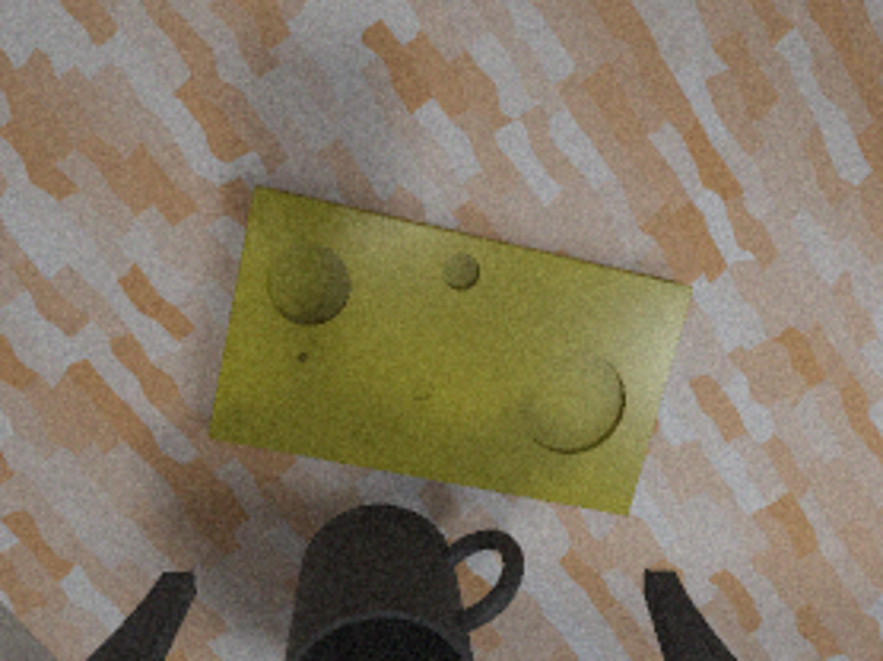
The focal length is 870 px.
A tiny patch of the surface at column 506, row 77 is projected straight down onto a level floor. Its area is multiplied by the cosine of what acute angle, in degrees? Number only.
0
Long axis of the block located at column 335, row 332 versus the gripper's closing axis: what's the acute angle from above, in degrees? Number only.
14
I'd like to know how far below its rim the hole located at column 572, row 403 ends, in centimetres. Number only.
0.8
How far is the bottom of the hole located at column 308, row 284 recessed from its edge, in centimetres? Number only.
1.4
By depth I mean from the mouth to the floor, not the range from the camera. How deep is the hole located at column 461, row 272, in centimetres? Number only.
1.3
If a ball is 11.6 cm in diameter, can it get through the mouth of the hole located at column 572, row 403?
No.
